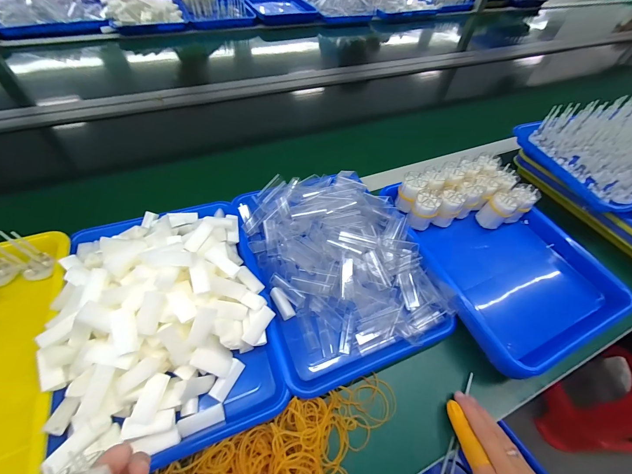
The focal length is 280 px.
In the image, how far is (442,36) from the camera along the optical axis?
163.7cm

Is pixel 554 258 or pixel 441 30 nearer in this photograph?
pixel 554 258

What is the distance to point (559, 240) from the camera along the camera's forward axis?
46.6 centimetres

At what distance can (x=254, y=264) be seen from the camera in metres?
0.41

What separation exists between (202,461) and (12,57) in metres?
1.34

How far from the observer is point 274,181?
486 millimetres

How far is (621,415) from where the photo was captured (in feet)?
2.68

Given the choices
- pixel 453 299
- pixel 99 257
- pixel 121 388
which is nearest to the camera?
pixel 121 388

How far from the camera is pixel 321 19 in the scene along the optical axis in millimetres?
1189

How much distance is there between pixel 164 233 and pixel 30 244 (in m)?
0.19

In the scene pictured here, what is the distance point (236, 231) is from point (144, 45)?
103.9 cm

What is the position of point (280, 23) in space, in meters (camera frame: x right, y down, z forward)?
(-0.147, -0.881, 1.156)

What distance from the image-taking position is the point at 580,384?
1.09m

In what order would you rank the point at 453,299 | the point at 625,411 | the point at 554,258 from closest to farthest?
the point at 453,299, the point at 554,258, the point at 625,411

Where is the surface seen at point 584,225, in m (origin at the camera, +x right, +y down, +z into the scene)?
(0.553, -0.024, 0.572)

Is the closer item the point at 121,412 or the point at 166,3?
the point at 121,412

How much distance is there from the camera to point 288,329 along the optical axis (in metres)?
0.38

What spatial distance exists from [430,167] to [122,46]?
120.7 cm

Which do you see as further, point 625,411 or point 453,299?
point 625,411

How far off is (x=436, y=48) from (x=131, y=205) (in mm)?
1930

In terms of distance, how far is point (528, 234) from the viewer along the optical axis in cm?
49.1

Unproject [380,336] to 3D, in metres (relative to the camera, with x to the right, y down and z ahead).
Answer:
(0.085, 0.131, 0.367)

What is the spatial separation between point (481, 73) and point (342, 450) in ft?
7.08
